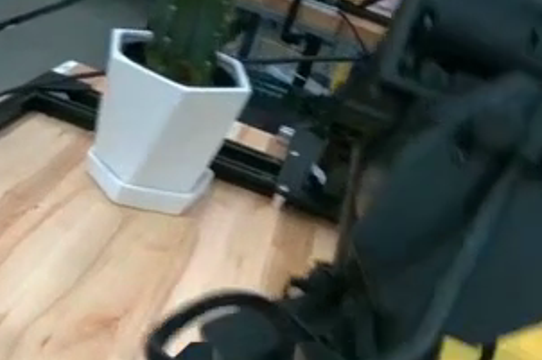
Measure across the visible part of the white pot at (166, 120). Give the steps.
Actual size ≈ 12.3 cm
Edge pixels: (98, 111), (225, 135)
Size in pixels = sqrt((225 - 98)^2 + (135 - 111)^2) = 129 px
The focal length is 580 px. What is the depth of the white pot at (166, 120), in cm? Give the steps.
Depth = focal length * actual size / size in pixels = 580 * 12.3 / 129 = 55.3 cm
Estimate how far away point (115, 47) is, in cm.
52.0
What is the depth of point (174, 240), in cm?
55.6
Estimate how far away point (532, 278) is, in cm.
18.0
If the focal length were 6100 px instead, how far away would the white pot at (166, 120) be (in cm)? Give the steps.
Depth = focal length * actual size / size in pixels = 6100 * 12.3 / 129 = 581.6 cm
